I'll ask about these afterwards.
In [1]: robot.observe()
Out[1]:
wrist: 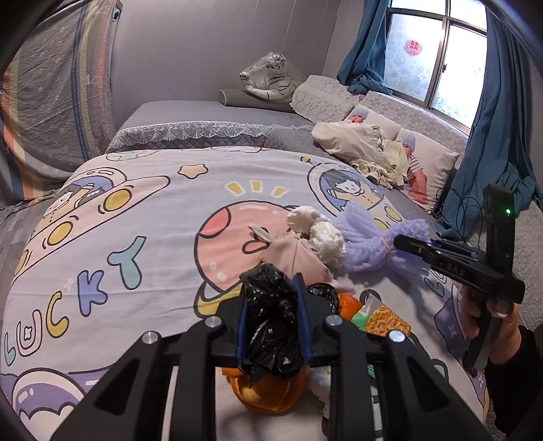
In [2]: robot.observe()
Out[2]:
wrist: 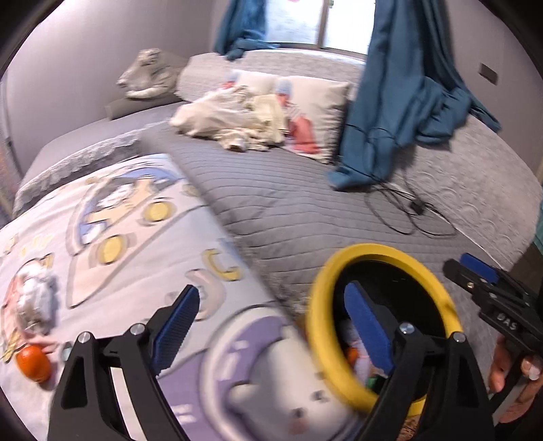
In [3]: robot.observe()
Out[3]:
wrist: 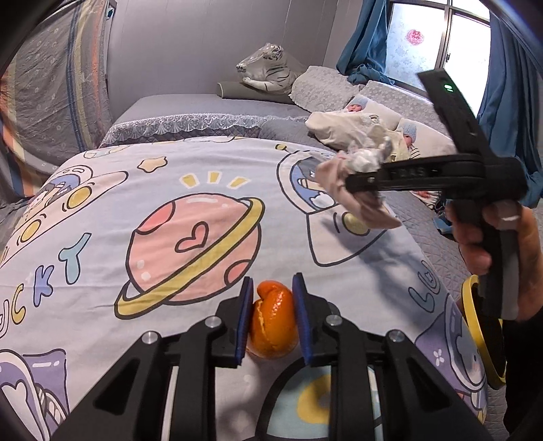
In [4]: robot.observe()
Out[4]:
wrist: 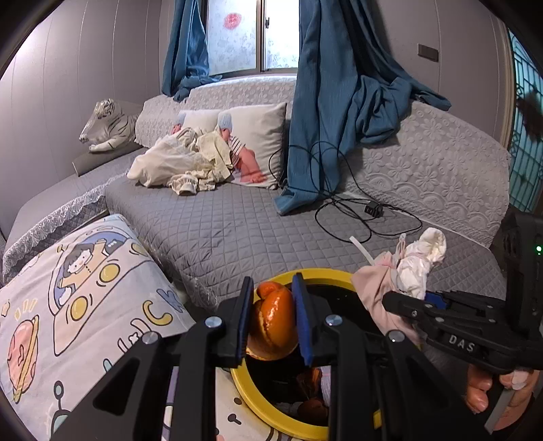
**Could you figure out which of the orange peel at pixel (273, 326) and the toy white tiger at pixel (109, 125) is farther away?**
the toy white tiger

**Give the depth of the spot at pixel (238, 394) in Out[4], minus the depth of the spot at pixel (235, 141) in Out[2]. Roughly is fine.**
-555 mm

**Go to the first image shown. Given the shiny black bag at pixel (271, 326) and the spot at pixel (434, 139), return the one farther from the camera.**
the spot at pixel (434, 139)

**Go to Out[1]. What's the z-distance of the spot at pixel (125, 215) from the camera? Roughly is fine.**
229 mm

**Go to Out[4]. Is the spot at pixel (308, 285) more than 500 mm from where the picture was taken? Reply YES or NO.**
NO

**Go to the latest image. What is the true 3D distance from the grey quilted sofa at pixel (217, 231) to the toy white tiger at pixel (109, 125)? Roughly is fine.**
1796 mm

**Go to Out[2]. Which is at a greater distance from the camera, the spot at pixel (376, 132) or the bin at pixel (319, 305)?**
the spot at pixel (376, 132)

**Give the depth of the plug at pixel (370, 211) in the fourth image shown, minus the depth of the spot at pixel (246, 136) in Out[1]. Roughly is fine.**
-467 mm

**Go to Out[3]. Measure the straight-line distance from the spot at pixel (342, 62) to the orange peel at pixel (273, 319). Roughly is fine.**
1920 mm

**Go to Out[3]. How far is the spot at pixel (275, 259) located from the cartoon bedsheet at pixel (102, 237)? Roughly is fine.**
203 mm

